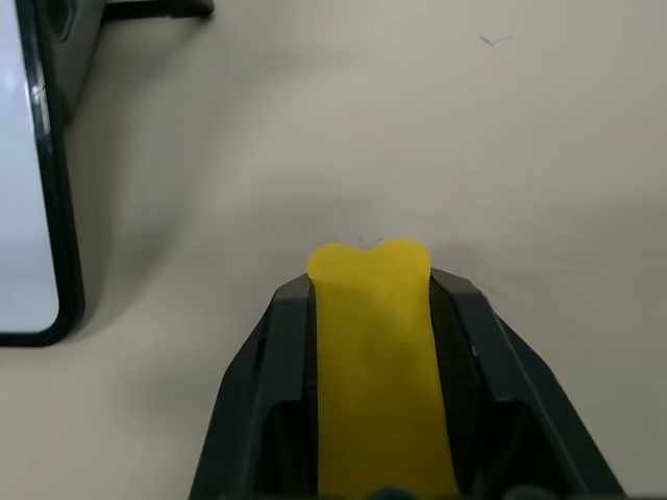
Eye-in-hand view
Is the spot at pixel (x=442, y=273) less than 20 cm out from the lens? (Y/N)
Y
Is the spot at pixel (x=404, y=252) less than 5 cm out from the lens? (Y/N)
N
Is the spot at pixel (x=561, y=404) less than 4.5 cm out from the lens? (Y/N)
N
Is the spot at pixel (x=515, y=425) less than 2 cm out from the lens? (Y/N)
N
Is the spot at pixel (x=413, y=422) less than 10 cm out from the lens? (Y/N)
Y
